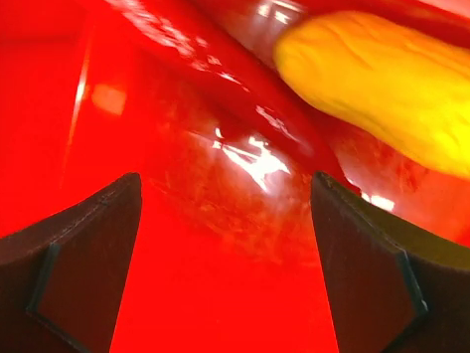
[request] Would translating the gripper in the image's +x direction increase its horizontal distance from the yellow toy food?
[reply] no
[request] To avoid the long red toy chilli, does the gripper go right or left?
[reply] right
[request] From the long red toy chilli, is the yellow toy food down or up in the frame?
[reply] down
